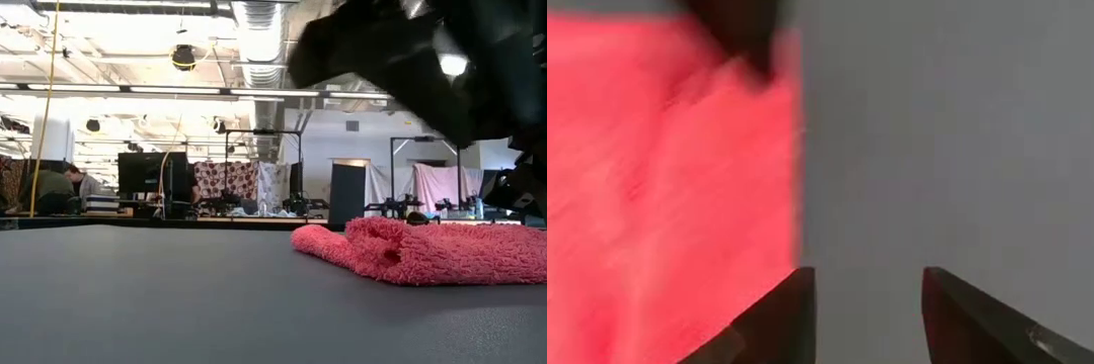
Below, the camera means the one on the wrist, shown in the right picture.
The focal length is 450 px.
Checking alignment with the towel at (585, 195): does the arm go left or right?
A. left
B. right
A
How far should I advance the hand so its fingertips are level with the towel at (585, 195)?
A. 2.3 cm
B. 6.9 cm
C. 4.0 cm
B
